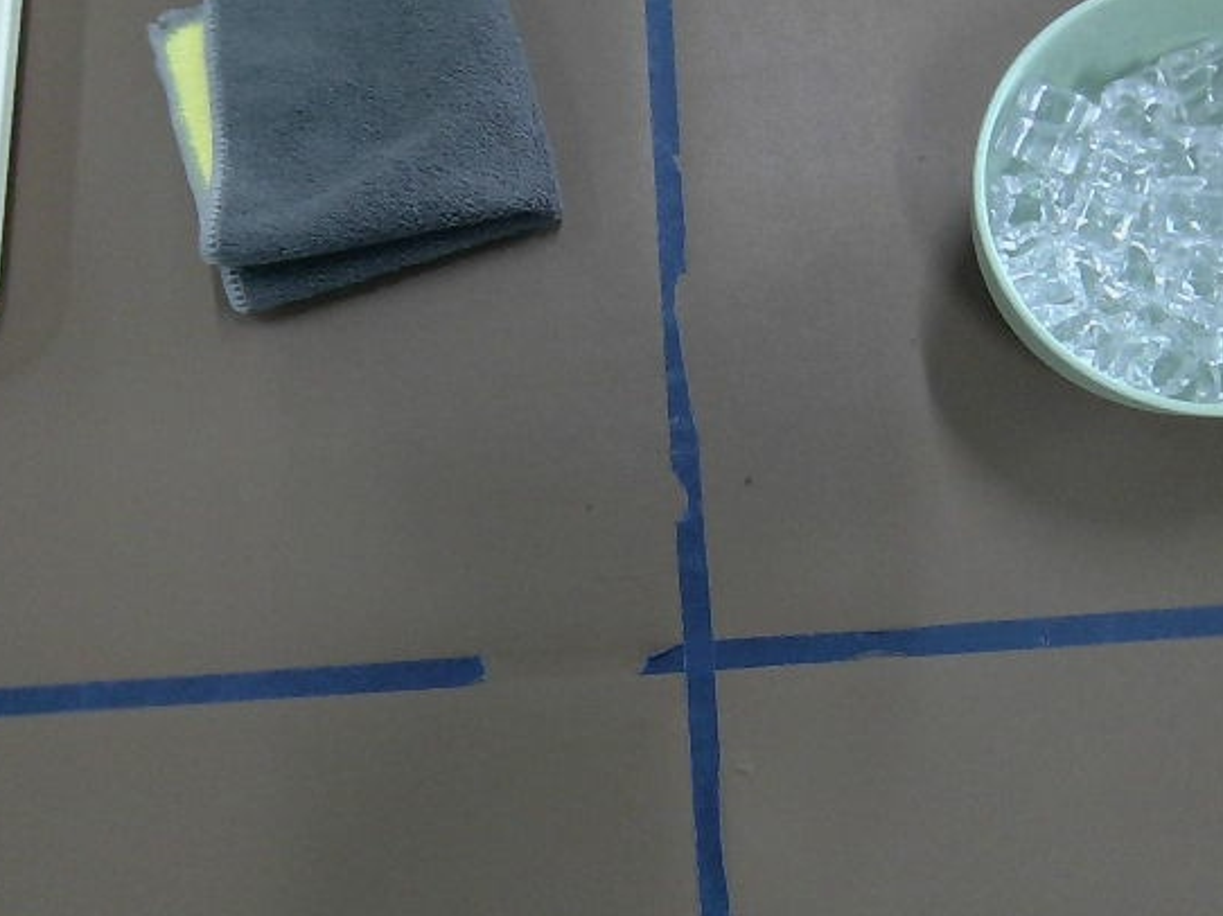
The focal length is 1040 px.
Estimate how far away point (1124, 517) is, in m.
0.35
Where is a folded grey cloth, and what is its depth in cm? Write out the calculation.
Pixel: (364, 118)
Opposite edges: (184, 155), (525, 59)
Size in pixels = sqrt((525 - 184)**2 + (155 - 59)**2) = 354 px
Real size ~ 12.7 cm
Depth = focal length * real size / size in pixels = 1040 * 12.7 / 354 = 37.3 cm
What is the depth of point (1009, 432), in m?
0.35
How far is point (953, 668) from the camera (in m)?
0.34
